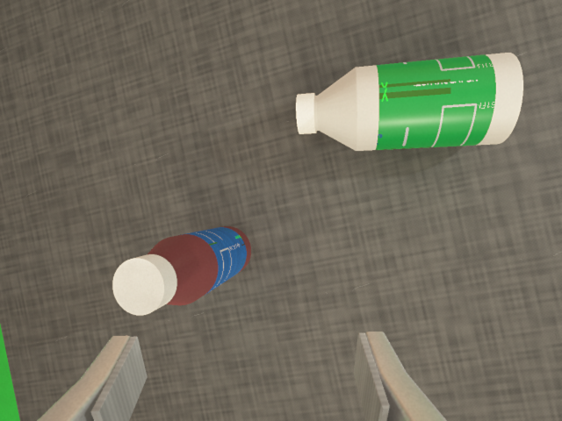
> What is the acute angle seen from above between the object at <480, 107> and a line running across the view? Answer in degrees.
1
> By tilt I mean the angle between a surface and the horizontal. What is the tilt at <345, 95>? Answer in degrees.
33
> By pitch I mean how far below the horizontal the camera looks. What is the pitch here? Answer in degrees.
79
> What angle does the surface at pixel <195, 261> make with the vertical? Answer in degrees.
20
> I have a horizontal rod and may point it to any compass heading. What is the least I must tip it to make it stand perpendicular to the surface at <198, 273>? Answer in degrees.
20
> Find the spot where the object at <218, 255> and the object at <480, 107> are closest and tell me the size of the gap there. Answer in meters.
0.098
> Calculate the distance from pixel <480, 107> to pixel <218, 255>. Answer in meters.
0.194
